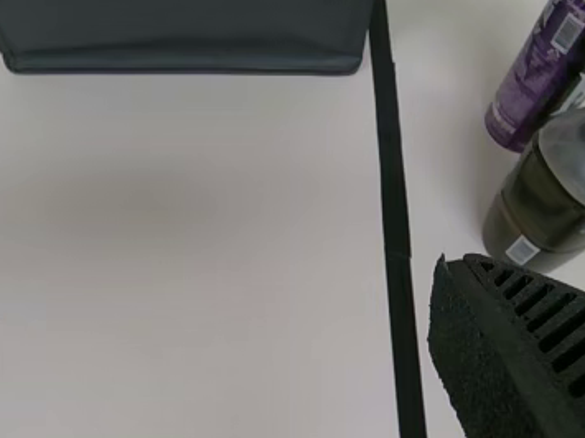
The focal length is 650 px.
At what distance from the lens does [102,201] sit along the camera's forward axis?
0.48 meters

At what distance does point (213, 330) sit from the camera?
17.28 inches

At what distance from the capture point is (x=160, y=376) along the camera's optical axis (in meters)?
0.42

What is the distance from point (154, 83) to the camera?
0.53 metres

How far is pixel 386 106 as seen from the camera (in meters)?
0.53

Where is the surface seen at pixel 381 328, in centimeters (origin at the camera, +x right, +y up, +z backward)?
(6.1, -7.6, -44.8)

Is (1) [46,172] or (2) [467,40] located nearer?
(1) [46,172]

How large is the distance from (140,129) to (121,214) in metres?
0.08

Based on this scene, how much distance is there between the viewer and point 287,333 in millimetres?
442

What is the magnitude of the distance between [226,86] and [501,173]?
22.9 centimetres

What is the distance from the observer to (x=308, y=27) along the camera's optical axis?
0.50 meters

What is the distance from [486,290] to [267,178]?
1.304 ft

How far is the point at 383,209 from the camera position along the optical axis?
489 mm

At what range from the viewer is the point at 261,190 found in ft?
1.61

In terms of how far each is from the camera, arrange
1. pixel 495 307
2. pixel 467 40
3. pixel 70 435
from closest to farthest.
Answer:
pixel 495 307 → pixel 70 435 → pixel 467 40

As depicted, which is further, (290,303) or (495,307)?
(290,303)

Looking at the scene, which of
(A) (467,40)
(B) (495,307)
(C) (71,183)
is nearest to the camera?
(B) (495,307)

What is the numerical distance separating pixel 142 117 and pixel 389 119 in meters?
0.20

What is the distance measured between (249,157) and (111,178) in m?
0.11

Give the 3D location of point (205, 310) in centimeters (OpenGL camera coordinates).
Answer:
(-6.1, -6.3, -44.5)

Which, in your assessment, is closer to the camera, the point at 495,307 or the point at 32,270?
the point at 495,307

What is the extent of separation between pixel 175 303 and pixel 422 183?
20.7cm

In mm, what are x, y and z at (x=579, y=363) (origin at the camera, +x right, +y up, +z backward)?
(37, -18, -84)
